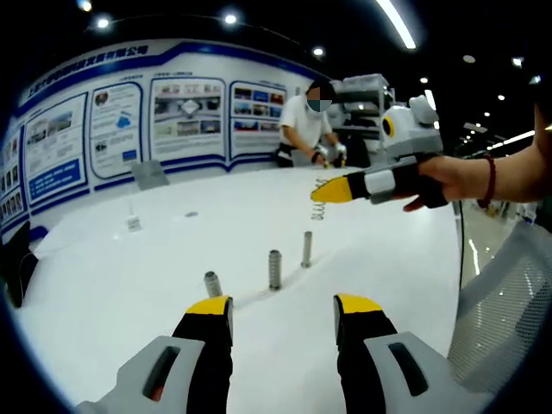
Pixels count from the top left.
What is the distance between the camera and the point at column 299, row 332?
16 cm.
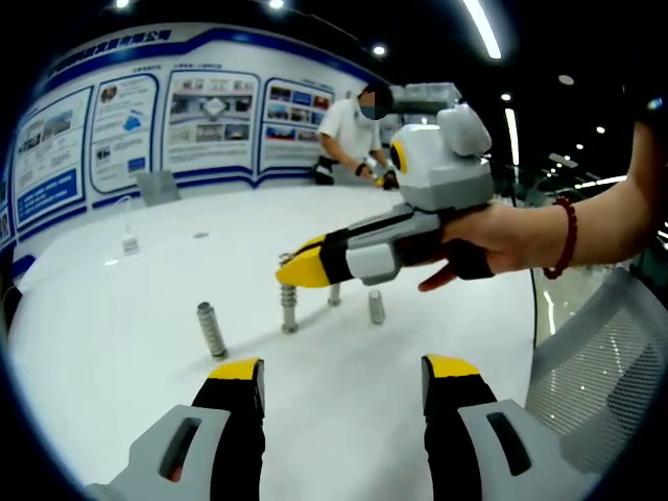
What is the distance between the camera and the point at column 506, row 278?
37 cm.
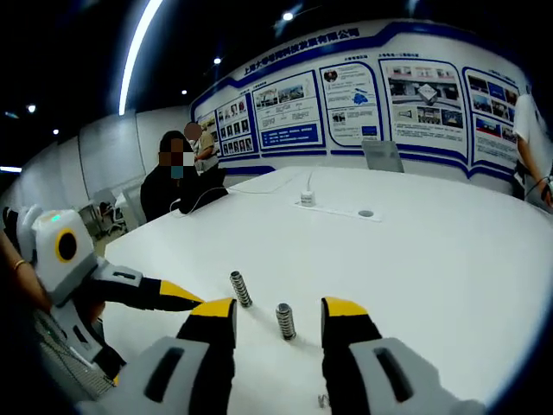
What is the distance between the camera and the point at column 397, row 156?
124 cm.
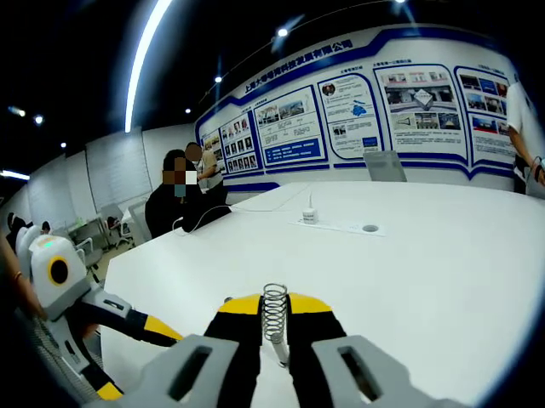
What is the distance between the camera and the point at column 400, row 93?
124 cm.
